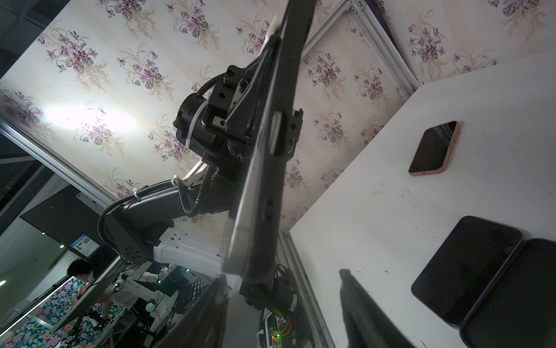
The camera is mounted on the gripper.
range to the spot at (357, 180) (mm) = 620
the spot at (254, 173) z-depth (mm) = 73
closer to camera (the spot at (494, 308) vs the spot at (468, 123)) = spot at (494, 308)
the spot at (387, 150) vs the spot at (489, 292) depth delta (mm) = 364
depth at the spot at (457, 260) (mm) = 281
